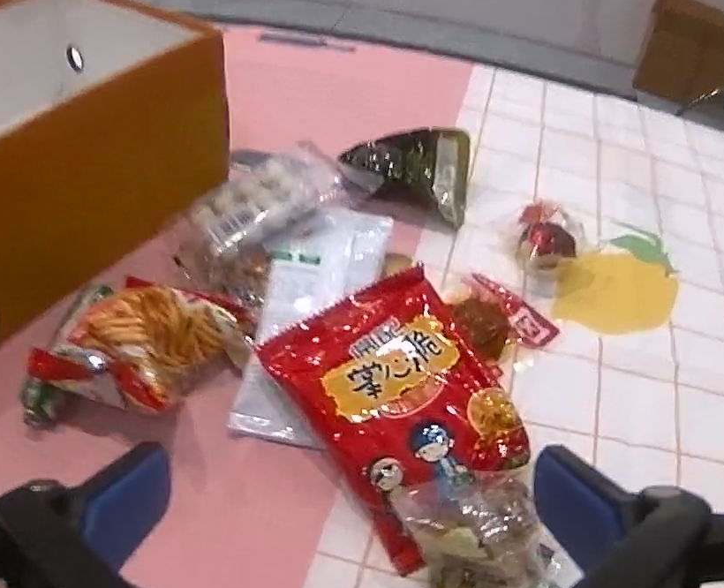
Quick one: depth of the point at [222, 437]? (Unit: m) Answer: Roughly 0.319 m.
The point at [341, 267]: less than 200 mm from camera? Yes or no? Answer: no
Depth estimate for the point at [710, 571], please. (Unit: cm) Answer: 7.9 cm.
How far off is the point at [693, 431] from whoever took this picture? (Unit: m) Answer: Around 0.329 m.
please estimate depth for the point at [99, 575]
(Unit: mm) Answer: Close to 68 mm.
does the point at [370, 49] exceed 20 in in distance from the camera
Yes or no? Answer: yes
